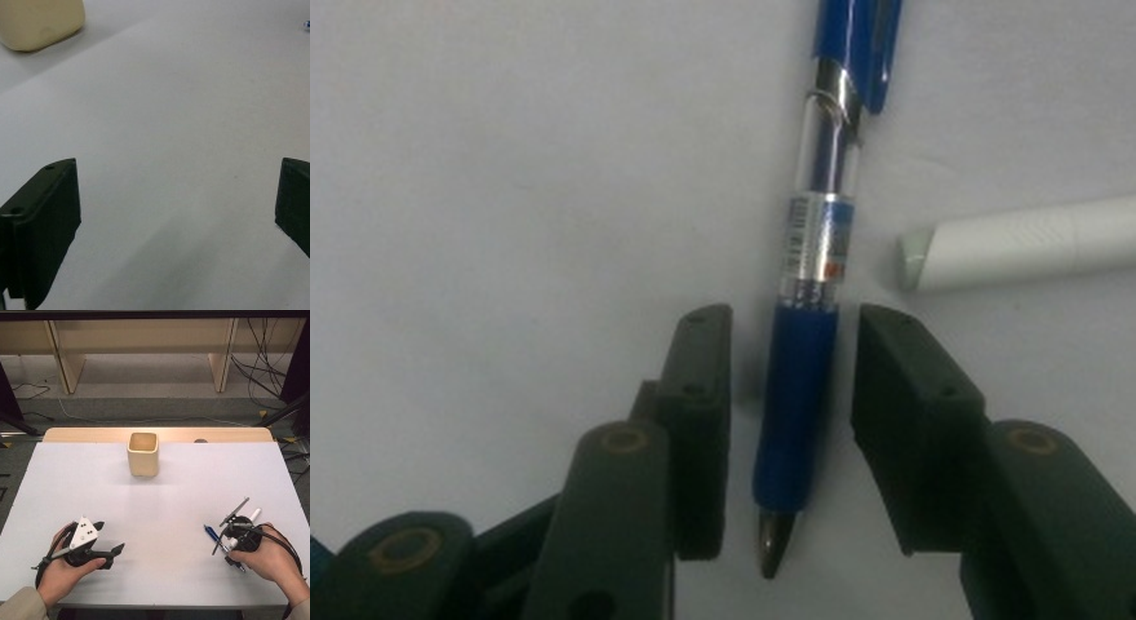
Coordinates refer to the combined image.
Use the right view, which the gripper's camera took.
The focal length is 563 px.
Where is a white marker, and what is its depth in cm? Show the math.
Pixel: (1101, 233)
Opposite edges: (1092, 202), (1101, 270)
Size in pixels = √((1101 − 1092)² + (270 − 202)²) = 69 px
True size ≈ 1.2 cm
Depth = focal length × true size / size in pixels = 563 × 1.2 / 69 = 9.8 cm
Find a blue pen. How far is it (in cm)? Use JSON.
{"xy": [828, 195], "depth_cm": 10.4}
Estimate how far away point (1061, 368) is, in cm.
11.6
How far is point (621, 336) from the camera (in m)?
0.122
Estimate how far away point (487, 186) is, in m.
0.119
